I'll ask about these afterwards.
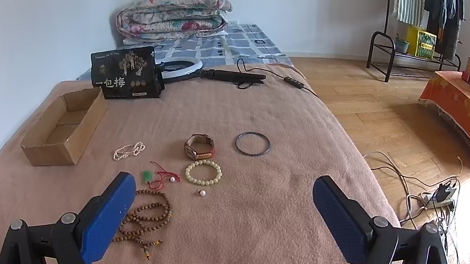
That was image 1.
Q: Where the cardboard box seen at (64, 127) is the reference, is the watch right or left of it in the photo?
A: right
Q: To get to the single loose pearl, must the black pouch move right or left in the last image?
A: right
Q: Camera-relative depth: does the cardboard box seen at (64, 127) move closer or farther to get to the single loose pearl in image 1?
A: closer
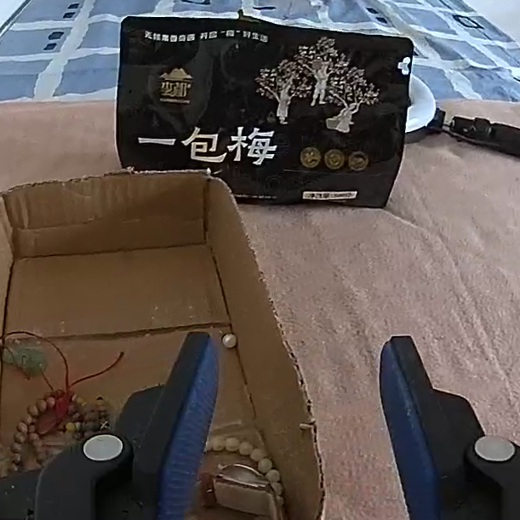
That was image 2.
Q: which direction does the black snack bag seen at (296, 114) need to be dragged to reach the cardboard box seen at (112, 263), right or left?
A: left
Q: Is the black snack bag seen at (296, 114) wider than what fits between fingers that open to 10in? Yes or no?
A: no
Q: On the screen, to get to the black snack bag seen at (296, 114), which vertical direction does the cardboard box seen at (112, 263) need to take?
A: up
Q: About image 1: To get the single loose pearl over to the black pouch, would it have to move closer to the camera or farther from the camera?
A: farther
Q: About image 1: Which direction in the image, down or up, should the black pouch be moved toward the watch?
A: down
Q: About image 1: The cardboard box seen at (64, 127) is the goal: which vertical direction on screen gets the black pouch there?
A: down
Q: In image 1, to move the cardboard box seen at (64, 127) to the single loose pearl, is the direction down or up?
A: down
